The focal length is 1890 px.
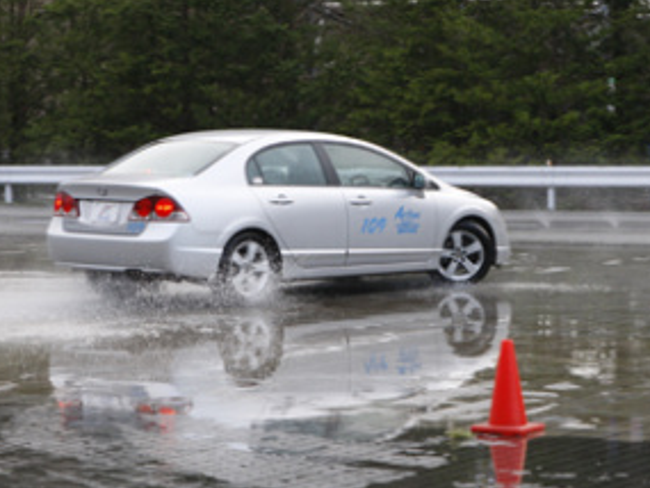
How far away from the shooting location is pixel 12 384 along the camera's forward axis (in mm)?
11378

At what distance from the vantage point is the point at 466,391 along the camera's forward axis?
10960 mm

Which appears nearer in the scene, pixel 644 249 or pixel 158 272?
pixel 158 272

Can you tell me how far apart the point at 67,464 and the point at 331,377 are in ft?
10.4

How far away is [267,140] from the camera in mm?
16750

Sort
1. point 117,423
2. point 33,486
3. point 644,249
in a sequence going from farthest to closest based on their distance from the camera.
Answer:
1. point 644,249
2. point 117,423
3. point 33,486

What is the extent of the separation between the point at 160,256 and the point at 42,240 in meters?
9.50

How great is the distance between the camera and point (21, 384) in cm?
1139

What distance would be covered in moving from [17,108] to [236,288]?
23754 millimetres

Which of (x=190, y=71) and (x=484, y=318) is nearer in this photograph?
(x=484, y=318)

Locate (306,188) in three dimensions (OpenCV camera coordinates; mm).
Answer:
(-162, -495, 16703)

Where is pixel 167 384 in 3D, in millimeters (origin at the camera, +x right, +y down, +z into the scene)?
(-942, 839, 11298)

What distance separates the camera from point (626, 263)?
20.5 metres

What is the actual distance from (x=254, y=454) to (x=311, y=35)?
27630mm

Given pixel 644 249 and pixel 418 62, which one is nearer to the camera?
pixel 644 249

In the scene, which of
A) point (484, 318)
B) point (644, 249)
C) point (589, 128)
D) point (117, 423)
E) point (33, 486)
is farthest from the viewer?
point (589, 128)

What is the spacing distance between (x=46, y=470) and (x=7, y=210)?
77.4 ft

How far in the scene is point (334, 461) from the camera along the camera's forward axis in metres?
8.69

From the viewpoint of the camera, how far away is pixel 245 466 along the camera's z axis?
8.59 meters

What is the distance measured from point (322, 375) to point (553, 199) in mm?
19211

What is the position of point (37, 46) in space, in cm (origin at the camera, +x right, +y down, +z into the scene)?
(-584, -401, 3835)

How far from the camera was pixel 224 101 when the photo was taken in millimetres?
35128

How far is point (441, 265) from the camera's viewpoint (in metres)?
17.8
